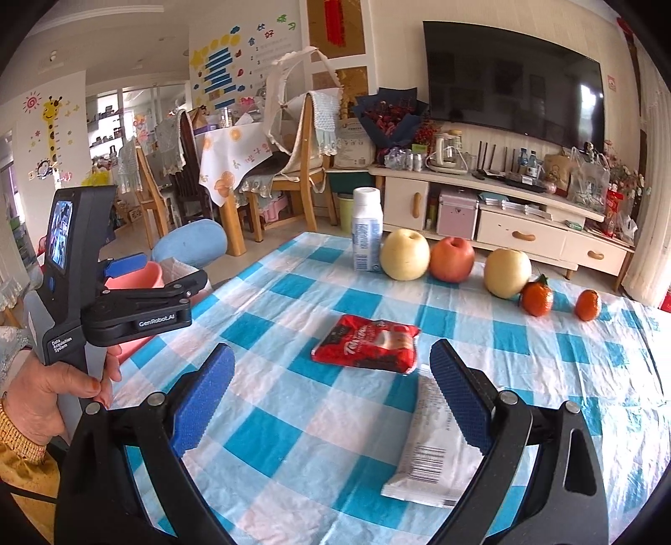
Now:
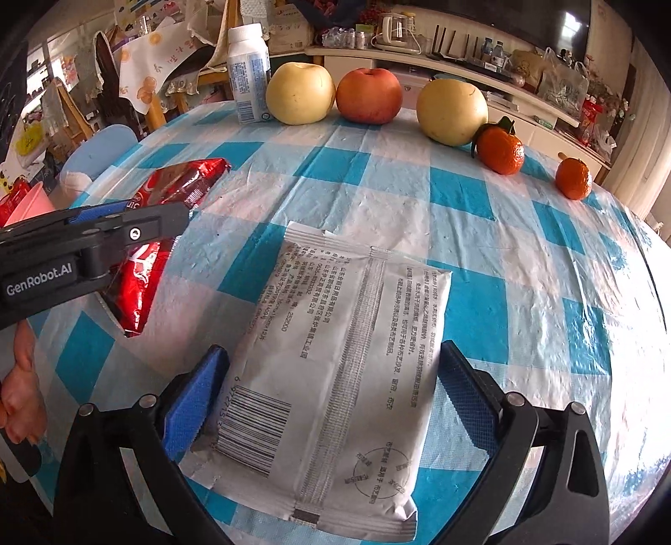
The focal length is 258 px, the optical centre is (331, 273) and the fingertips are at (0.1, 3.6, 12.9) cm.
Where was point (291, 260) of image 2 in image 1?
[430, 386]
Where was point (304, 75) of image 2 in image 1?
[414, 246]
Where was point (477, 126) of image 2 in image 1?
[524, 284]
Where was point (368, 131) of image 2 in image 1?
[451, 290]
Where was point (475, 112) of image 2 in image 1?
[523, 275]
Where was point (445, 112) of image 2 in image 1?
[504, 277]
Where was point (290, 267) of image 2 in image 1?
[433, 393]
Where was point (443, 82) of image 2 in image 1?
[504, 254]
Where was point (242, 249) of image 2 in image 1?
[394, 380]
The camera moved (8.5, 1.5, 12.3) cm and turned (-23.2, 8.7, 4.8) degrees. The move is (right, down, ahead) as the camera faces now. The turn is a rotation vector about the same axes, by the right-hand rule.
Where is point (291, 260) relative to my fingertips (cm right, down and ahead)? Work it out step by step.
Match in image 1: (430, 386)
Lens distortion: too large to triangulate
Depth by eye: about 12.6 cm
Right of the camera = (x - centre x) * depth / focal length = (291 - 331) * 12.6 / 258 = -2.0 cm
Down from the camera = (y - centre y) * depth / focal length = (260 - 273) * 12.6 / 258 = -0.6 cm
Offset = (right, down, depth) - fingertips = (-2.0, -0.6, 12.6) - (0.1, 3.6, 12.9) = (-2.1, -4.2, -0.3) cm
Would closing now pinch that exact spot? no
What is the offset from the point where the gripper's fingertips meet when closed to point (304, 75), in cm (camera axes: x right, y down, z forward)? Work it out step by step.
Match in image 1: (414, 246)
Lens distortion: too large to triangulate
Depth by eye: about 20.9 cm
Right of the camera: about -2.9 cm
Down from the camera: about -20.8 cm
Offset = (right, down, depth) - fingertips = (-2.9, -20.8, 20.9) - (0.1, 3.6, 12.9) = (-3.0, -24.4, 8.0) cm
Would closing now pinch that exact spot? no
